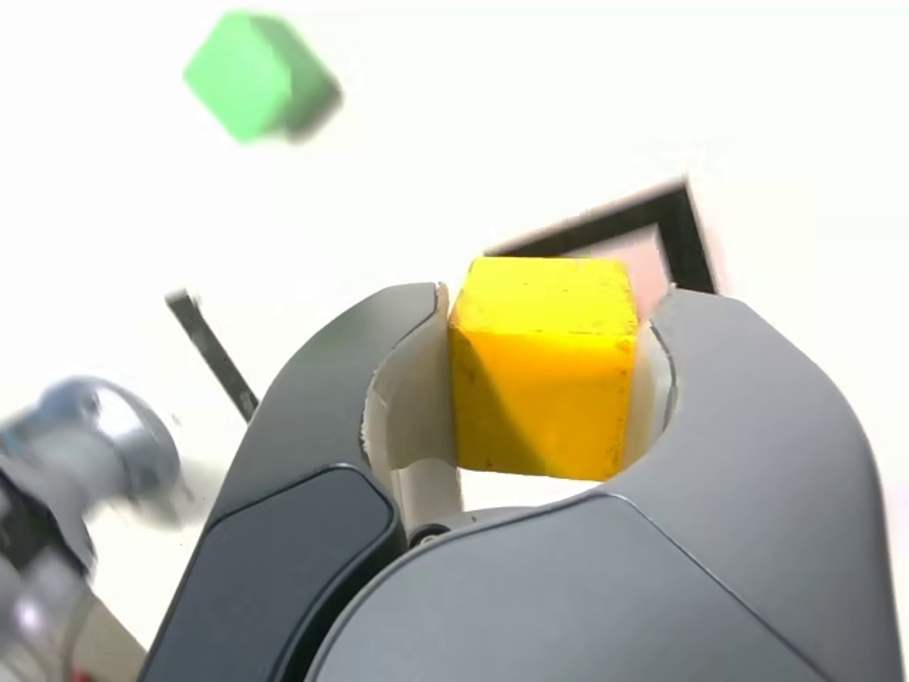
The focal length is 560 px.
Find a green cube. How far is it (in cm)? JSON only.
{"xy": [253, 71], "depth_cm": 21.3}
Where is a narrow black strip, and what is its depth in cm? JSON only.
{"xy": [185, 309], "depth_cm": 32.8}
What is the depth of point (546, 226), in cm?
25.4
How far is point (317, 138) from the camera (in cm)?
26.1
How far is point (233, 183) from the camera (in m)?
0.28
